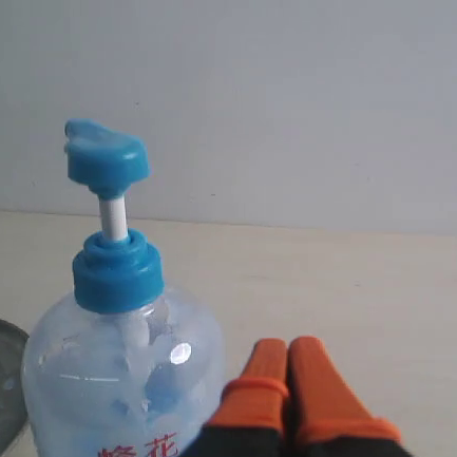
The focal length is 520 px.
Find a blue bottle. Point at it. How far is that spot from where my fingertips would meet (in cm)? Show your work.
Where the fingertips would meet: pixel (288, 379), depth ≈ 12.0 cm
Blue bottle: pixel (119, 391), depth ≈ 20.4 cm
Forward = object depth − fingertip depth = 20.4 − 12.0 = 8.4 cm
Right of the fingertips ≈ -6.4 cm
Down from the fingertips ≈ 2.8 cm
Total distance = √(forward² + right² + down²) = √(8.4² + (-6.4)² + 2.8²) = 10.9 cm
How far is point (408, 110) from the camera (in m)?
0.648
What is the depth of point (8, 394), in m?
0.433
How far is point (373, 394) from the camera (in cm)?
44.9
